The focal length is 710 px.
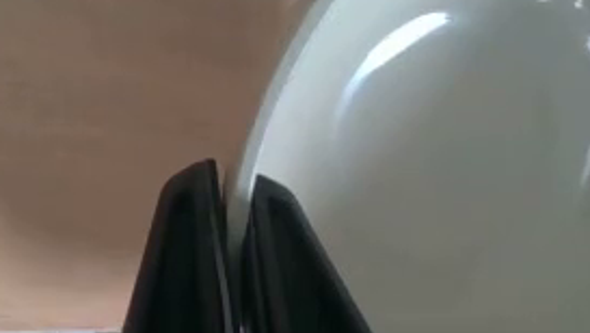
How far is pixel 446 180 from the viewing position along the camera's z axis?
16.6 cm

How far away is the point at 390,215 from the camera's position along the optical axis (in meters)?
0.161

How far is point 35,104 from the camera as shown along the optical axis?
115mm

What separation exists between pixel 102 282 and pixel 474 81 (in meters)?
0.091

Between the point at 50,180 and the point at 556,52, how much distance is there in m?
0.112

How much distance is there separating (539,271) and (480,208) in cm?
2.2

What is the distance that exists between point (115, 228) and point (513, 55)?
3.68 inches

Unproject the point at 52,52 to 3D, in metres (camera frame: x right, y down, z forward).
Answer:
(-0.042, -0.020, 0.118)

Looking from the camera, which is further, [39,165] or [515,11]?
[515,11]

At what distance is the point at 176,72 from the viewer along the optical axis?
14.2 cm

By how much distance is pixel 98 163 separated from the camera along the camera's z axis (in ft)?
0.415

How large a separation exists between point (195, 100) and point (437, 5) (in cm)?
5.1

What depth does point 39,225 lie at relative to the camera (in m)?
0.117

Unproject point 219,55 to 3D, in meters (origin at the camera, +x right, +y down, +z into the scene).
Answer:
(-0.017, -0.024, 0.152)

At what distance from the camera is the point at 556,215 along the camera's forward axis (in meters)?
0.177

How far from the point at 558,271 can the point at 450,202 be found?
0.034 metres

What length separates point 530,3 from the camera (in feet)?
0.519

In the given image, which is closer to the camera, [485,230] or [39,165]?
[39,165]

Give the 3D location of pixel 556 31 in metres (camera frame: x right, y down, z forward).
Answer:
(0.055, -0.028, 0.164)

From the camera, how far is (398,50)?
0.151m

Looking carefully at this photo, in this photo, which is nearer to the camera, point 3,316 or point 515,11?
point 3,316
